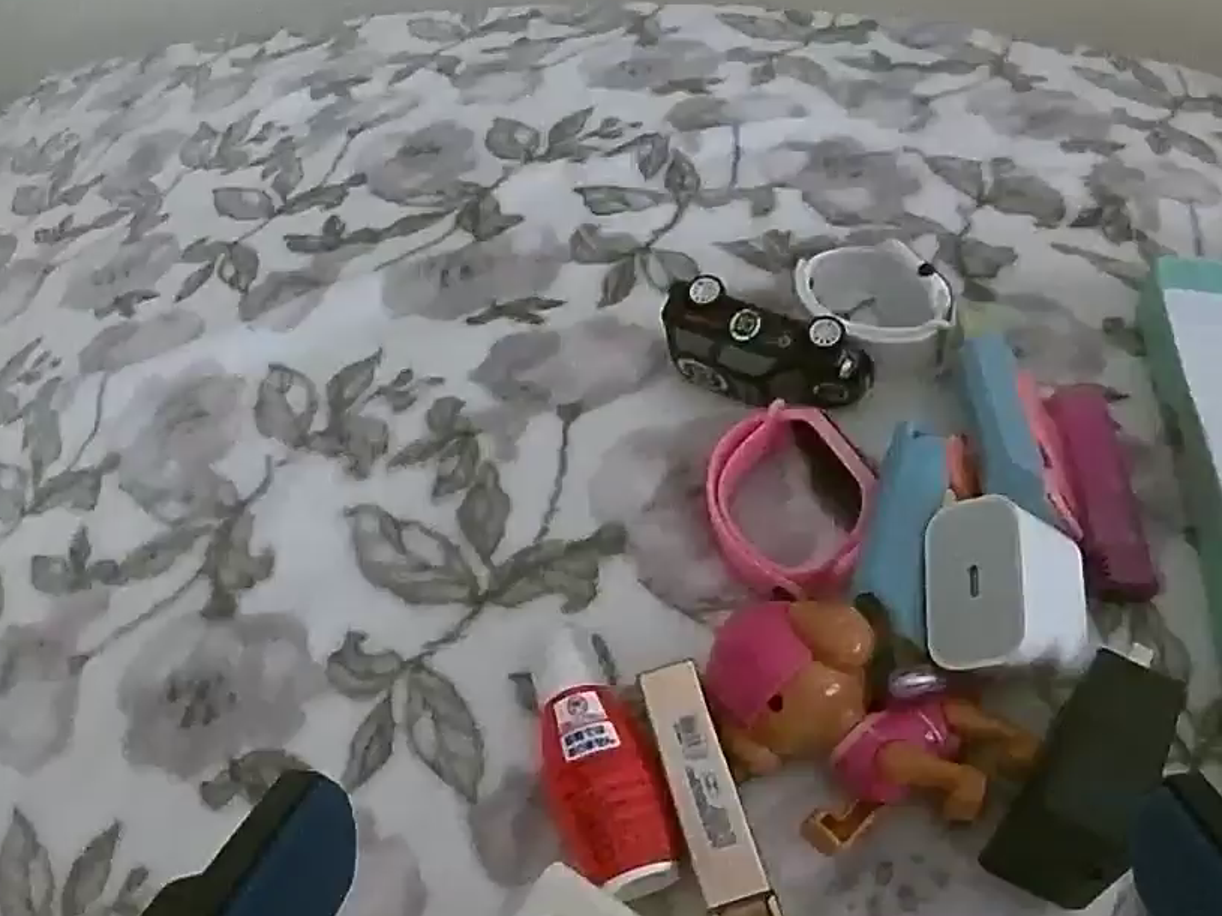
(1) will need to grip the red bottle, how wide is it
(A) 41 mm
(B) 28 mm
Solution: (B) 28 mm
(2) Given the red bottle and the black toy car, return the one farther from the camera.
(A) the black toy car
(B) the red bottle
Solution: (A) the black toy car
(3) I need the actual distance from the black toy car at (754, 356) to the red bottle at (605, 787), not the on-screen one.
(A) 144 mm
(B) 72 mm
(C) 36 mm
(D) 290 mm
Solution: (A) 144 mm
